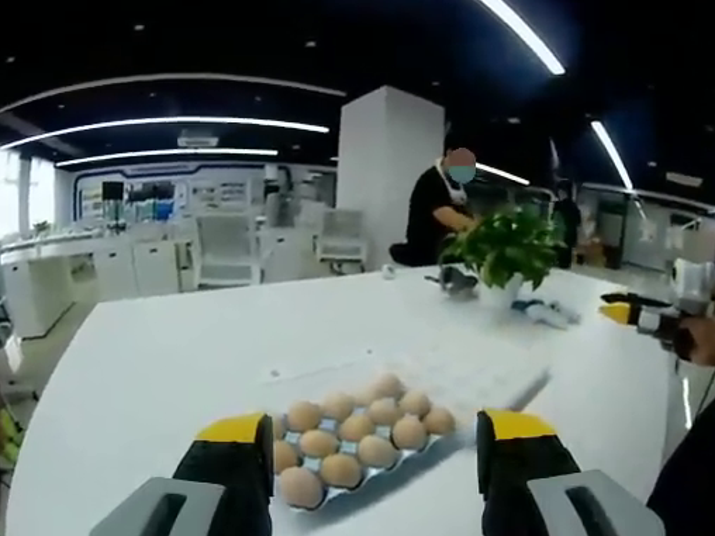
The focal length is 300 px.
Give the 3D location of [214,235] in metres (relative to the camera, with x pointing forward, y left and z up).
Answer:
(1.866, 0.973, 0.223)

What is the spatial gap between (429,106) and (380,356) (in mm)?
3872

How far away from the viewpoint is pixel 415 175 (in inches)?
141.46

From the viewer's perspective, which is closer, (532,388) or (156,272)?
(532,388)

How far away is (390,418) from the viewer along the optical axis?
33.5 cm

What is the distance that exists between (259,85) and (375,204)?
90.94 inches

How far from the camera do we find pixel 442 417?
33.0 cm

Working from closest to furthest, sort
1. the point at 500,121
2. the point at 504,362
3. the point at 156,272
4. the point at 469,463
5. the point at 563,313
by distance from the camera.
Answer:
1. the point at 469,463
2. the point at 504,362
3. the point at 563,313
4. the point at 156,272
5. the point at 500,121

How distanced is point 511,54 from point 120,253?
413.6 centimetres

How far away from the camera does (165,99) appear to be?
10.364ft

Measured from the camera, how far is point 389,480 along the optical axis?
27.8 centimetres

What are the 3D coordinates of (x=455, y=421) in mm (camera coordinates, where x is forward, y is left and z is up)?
(335, -125, -198)

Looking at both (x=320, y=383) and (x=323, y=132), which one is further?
(x=323, y=132)

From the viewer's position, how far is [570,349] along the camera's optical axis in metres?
0.571

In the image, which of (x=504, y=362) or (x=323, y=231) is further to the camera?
(x=323, y=231)

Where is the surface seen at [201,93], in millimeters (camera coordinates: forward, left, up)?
(3281, 2216, 2469)

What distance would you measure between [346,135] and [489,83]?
2.069m

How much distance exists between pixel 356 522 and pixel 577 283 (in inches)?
60.54

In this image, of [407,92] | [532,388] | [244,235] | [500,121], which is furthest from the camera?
[500,121]

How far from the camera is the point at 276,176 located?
6367mm

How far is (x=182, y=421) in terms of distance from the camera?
0.339 metres

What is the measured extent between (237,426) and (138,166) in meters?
7.231

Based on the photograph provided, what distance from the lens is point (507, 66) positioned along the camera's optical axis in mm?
2445
